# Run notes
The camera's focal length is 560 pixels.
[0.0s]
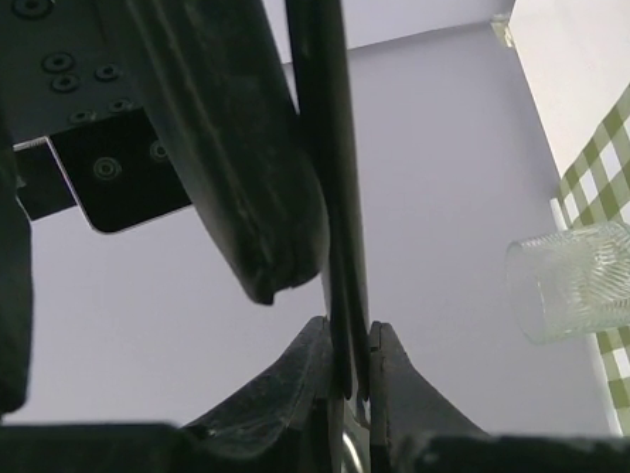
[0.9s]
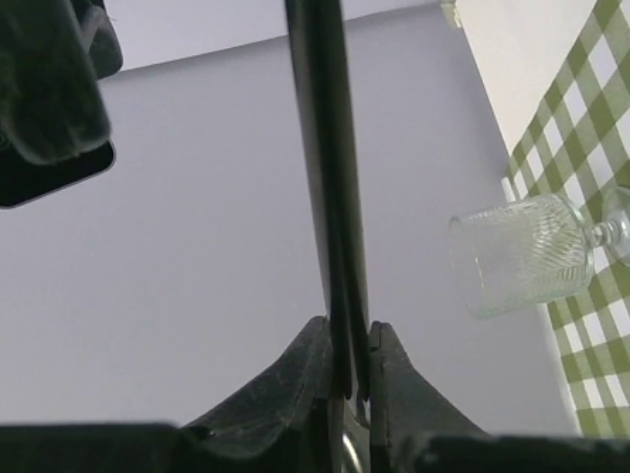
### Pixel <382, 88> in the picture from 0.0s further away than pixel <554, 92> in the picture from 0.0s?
Yes.

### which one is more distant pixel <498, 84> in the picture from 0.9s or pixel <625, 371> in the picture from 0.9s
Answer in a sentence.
Between pixel <498, 84> in the picture from 0.9s and pixel <625, 371> in the picture from 0.9s, the more distant from the lens is pixel <498, 84> in the picture from 0.9s.

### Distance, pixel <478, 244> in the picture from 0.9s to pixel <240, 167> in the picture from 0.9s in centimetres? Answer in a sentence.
A string stretched from pixel <478, 244> in the picture from 0.9s to pixel <240, 167> in the picture from 0.9s would measure 33.8 cm.

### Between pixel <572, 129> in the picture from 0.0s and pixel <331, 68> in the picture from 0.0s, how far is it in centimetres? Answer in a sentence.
In the real scene, pixel <331, 68> in the picture from 0.0s and pixel <572, 129> in the picture from 0.0s are separated by 47.4 cm, point to point.

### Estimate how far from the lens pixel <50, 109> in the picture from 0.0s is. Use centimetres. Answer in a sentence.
Seen from the camera, pixel <50, 109> in the picture from 0.0s lies at a depth of 14.6 cm.

